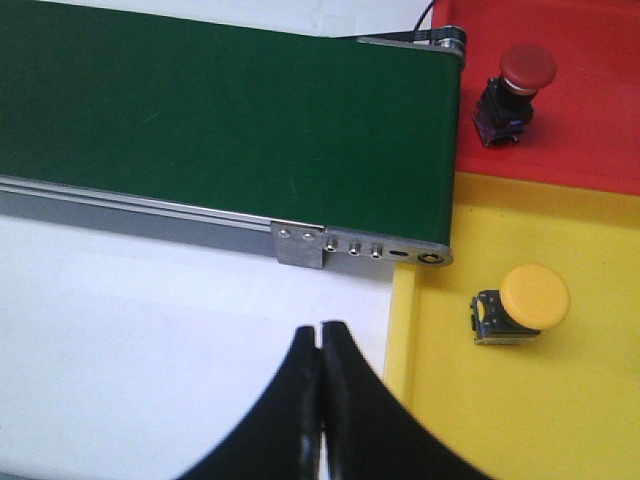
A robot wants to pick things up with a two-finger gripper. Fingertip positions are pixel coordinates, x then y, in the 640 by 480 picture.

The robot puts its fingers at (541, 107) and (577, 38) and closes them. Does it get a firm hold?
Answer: No

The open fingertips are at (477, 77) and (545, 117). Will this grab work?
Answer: Yes

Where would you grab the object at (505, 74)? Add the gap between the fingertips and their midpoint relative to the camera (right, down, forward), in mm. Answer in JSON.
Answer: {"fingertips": [[475, 94], [554, 91]], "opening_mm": 58, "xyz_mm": [147, -100, 367]}

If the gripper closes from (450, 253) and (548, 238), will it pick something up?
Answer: No

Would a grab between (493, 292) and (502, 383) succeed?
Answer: No

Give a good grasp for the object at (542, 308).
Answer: [[484, 268], [552, 350]]

